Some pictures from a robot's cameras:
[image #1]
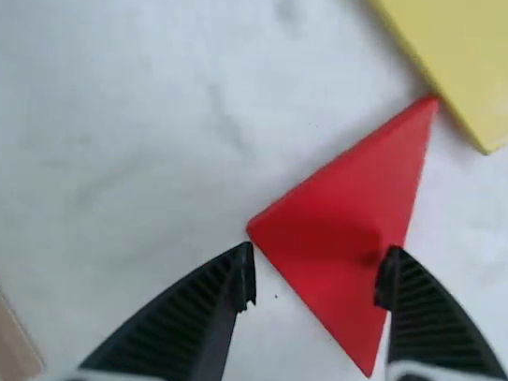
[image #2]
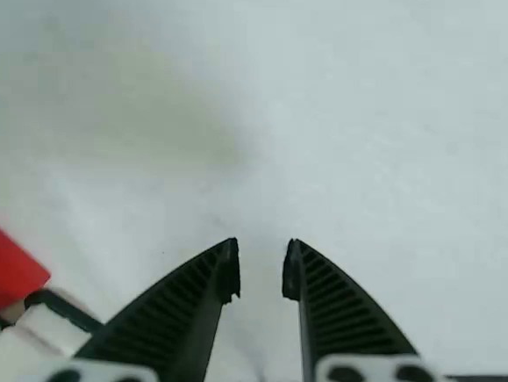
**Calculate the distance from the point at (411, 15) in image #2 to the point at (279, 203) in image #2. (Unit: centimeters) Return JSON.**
{"answer_cm": 8.8}

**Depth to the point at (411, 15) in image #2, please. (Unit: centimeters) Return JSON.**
{"answer_cm": 13.2}

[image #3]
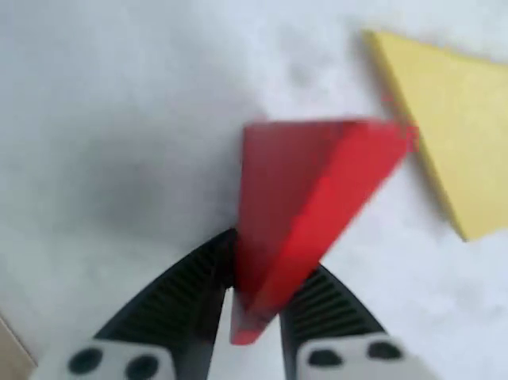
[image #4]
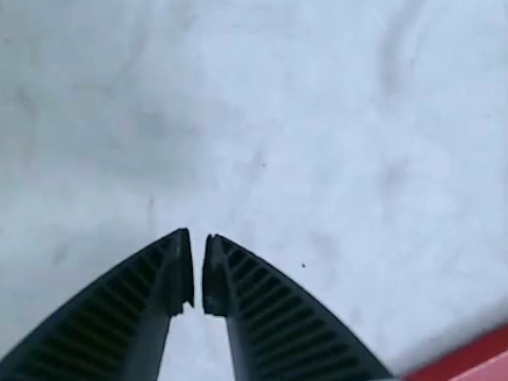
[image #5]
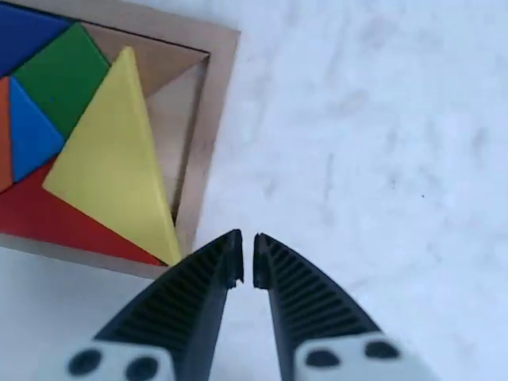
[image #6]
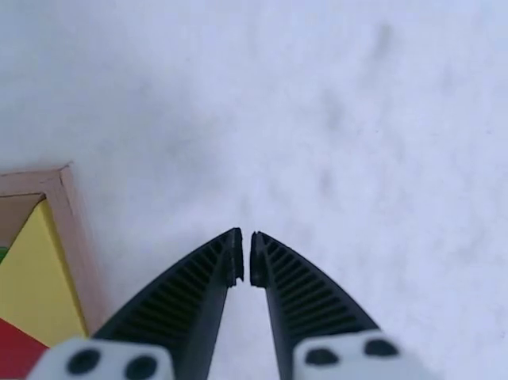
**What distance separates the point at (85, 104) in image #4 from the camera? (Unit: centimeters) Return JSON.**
{"answer_cm": 13.7}

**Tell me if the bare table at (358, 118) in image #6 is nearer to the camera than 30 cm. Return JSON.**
{"answer": true}

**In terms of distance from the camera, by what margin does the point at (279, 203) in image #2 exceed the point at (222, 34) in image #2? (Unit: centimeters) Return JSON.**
{"answer_cm": 3.5}

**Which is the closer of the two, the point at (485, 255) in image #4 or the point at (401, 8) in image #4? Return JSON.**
{"answer": "point at (401, 8) in image #4"}

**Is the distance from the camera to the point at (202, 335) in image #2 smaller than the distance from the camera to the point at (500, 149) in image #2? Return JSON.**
{"answer": true}

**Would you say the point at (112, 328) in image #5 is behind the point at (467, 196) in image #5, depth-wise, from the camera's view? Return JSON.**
{"answer": false}

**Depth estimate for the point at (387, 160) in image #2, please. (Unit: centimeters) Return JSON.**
{"answer_cm": 16.0}

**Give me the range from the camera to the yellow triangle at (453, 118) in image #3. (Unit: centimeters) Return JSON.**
{"answer_cm": 9.1}

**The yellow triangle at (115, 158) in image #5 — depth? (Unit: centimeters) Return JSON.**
{"answer_cm": 15.9}

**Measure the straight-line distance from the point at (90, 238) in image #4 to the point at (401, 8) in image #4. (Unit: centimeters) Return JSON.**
{"answer_cm": 10.3}

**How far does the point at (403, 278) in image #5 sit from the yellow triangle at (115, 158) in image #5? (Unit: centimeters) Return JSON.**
{"answer_cm": 15.4}

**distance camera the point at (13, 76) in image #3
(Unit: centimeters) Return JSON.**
{"answer_cm": 9.8}

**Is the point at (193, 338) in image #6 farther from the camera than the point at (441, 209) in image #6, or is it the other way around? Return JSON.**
{"answer": "point at (441, 209) in image #6"}

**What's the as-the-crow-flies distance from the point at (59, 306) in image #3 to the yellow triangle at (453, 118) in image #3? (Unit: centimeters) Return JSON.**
{"answer_cm": 15.0}

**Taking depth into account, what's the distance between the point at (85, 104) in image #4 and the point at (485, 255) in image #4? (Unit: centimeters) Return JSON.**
{"answer_cm": 11.8}

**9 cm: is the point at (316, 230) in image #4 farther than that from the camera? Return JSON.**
{"answer": true}

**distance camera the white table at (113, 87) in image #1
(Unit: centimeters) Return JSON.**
{"answer_cm": 13.3}

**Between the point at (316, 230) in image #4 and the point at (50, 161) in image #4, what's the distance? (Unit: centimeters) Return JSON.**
{"answer_cm": 7.6}

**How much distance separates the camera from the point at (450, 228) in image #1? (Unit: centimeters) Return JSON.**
{"answer_cm": 13.2}

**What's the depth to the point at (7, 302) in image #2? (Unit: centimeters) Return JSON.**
{"answer_cm": 23.7}

